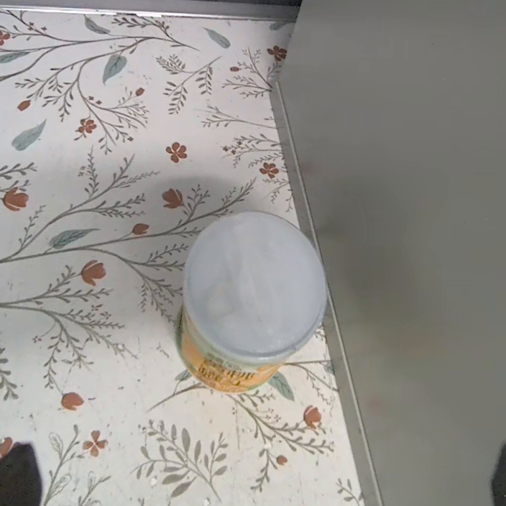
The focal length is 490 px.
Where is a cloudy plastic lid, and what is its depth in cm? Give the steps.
Location: (249, 299)
Endpoints: (253, 360), (258, 212)
Size in the image = sqrt((258 - 253)**2 + (360 - 212)**2) = 148 px
Physical size ~ 7.2 cm
Depth = focal length * physical size / size in the image = 490 * 7.2 / 148 = 23.8 cm
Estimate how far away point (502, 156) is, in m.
0.178
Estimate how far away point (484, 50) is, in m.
0.182
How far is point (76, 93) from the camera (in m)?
0.388
